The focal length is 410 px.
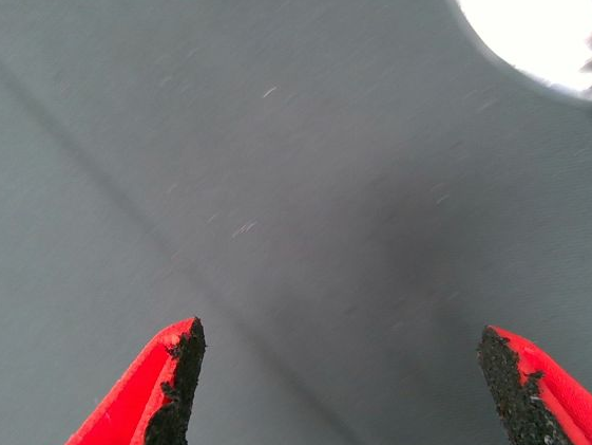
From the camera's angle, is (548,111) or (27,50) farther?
(27,50)

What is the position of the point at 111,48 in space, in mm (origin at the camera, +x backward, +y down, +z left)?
(-164, -68, 72)

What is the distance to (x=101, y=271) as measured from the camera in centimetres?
16.2

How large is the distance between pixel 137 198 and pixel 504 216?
0.14 metres

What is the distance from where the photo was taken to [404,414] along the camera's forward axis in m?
0.15

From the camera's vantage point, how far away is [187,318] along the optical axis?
0.520 feet

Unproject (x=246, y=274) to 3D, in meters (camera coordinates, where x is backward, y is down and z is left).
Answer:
(-0.156, 0.020, 0.019)

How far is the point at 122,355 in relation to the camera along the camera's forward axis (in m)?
0.16

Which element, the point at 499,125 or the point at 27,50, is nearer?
the point at 499,125

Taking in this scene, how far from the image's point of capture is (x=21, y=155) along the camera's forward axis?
168 millimetres

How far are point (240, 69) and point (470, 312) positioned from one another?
0.409 feet

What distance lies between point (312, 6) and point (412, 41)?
0.04 meters

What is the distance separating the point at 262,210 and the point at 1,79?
0.12 meters

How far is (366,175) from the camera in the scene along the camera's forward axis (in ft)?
0.50

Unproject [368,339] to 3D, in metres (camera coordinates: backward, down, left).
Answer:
(-0.151, 0.044, -0.027)

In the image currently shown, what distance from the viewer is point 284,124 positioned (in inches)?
6.13

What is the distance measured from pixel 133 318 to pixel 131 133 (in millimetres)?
72

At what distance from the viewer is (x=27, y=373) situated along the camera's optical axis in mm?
165

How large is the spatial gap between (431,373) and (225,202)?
100mm

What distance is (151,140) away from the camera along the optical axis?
161mm
